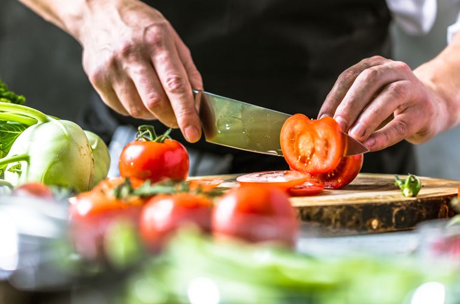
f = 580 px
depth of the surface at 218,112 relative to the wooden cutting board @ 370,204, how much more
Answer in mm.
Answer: approx. 154 mm
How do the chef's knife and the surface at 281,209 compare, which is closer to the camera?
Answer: the surface at 281,209
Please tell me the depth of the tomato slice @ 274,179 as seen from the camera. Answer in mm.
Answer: approx. 598 mm
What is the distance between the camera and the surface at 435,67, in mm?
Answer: approx. 759 mm
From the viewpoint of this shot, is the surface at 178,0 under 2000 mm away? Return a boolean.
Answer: true
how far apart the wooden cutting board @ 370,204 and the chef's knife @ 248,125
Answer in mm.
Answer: approx. 197 mm
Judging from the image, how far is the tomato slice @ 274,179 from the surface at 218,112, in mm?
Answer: approx. 131 mm
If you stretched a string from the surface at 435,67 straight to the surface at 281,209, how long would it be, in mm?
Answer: approx. 465 mm
